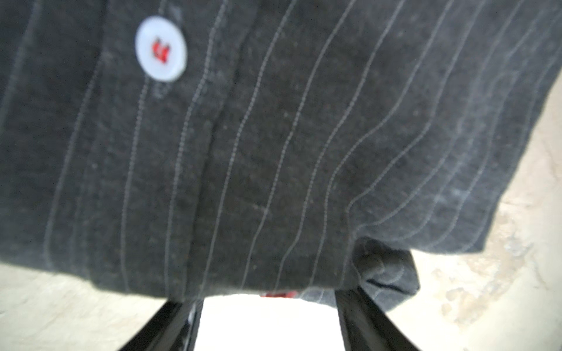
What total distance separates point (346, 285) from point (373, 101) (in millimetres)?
58

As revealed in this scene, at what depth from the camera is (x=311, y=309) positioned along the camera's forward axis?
122 millimetres

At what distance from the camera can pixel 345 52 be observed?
49 mm

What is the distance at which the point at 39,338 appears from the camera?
0.10 meters

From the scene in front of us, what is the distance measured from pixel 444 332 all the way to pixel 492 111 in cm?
17.5

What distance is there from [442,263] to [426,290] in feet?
0.07

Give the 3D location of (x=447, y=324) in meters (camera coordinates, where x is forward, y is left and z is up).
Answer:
(0.150, -0.136, -0.111)

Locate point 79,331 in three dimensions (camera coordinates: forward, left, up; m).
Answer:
(0.099, 0.096, -0.077)

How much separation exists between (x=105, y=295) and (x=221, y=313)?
0.192ft

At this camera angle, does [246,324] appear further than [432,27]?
Yes

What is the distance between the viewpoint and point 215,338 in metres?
0.12

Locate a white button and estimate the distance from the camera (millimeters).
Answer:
(160,48), 43 millimeters

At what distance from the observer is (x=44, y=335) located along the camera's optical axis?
0.10 metres

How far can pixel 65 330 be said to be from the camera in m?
0.10

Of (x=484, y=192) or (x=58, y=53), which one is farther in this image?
(x=484, y=192)

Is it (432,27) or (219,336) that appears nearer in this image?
(432,27)

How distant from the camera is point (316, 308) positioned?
123mm

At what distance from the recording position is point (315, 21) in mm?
46
